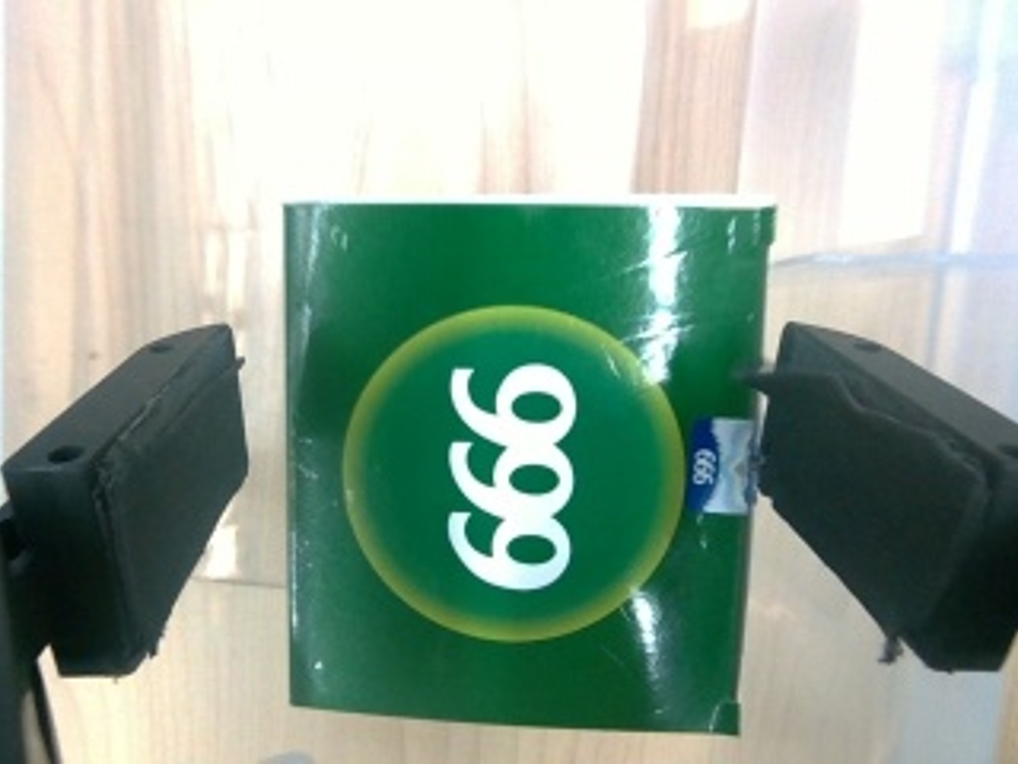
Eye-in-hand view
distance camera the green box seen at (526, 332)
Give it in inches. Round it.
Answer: The camera is 4 inches from the green box seen at (526, 332).
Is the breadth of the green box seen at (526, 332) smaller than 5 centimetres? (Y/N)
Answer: N
